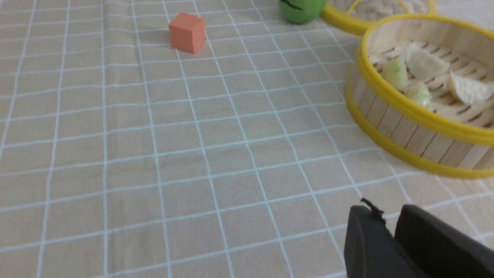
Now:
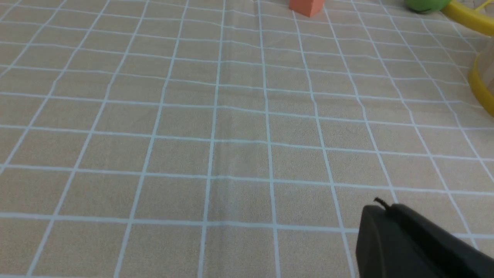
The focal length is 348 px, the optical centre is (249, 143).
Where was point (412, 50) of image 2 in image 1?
[294, 74]
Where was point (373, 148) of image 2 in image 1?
[262, 198]
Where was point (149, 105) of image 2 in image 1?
[35, 208]
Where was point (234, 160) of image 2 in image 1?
[130, 251]
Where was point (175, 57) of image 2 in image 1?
[57, 138]
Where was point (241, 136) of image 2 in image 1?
[135, 220]
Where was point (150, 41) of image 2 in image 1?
[27, 123]
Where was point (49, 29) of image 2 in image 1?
out of view
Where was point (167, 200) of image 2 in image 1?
out of view
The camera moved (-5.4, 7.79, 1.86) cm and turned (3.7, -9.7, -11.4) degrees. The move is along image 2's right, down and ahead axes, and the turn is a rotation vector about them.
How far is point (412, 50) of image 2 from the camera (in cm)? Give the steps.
In image 1: (294, 74)
Lens distortion: small
With the camera's turn undone = (294, 74) rotated by (-3.7, 9.7, 11.4) degrees = (366, 111)
Parallax in y = 111 − 50 = 61 px
Pixels from centre = 111 − 143 = -32 px
Depth = (focal length × move down − pixels from centre × move ahead) / parallax = (348 × 7.79 − (-32) × 1.86) / 61 = (2710.92 − (-59.52)) / 61 = 2770.44 / 61 = 45.4 cm
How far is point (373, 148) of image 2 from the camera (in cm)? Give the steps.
In image 1: (262, 198)
Lens distortion: small
With the camera's turn undone = (262, 198) rotated by (-3.7, 9.7, 11.4) degrees = (308, 230)
Parallax in y = 230 − 148 = 82 px
Pixels from centre = 230 − 143 = 87 px
Depth = (focal length × move down − pixels from centre × move ahead) / parallax = (348 × 7.79 − 87 × 1.86) / 82 = (2710.92 − 161.82) / 82 = 2549.1 / 82 = 31.1 cm
